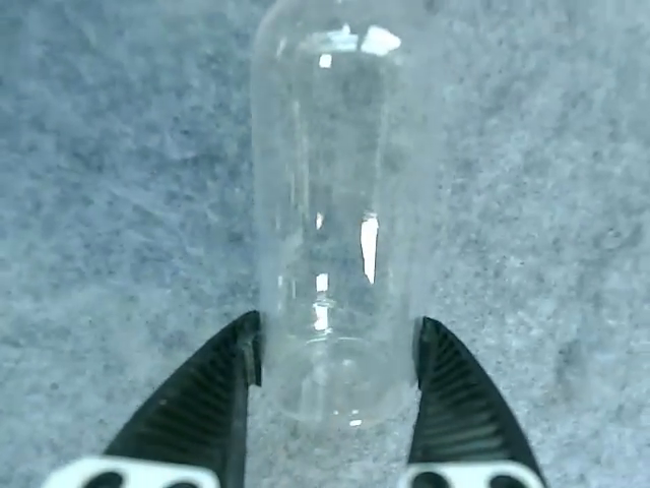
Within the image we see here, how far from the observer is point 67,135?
0.117 meters

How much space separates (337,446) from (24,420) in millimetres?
100

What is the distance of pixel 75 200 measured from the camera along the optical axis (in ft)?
0.402

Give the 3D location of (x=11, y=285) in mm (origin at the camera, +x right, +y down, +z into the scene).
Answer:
(-91, 11, 129)

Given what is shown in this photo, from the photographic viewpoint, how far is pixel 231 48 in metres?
0.113

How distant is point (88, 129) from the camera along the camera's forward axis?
11.7 cm

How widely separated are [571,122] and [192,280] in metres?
0.113

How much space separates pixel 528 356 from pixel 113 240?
0.424ft

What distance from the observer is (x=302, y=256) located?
0.124 metres

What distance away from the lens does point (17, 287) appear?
0.425 ft

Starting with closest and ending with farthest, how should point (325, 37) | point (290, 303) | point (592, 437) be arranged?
point (325, 37) < point (290, 303) < point (592, 437)

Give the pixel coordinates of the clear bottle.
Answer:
(339, 202)

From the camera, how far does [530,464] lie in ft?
0.255

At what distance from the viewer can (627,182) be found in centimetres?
12.9

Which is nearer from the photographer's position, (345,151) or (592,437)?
(345,151)

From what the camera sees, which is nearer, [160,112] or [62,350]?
[160,112]

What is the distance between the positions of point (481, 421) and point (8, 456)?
15.3cm

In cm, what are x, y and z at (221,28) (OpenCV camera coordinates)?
(-2.8, -5.2, 11.1)
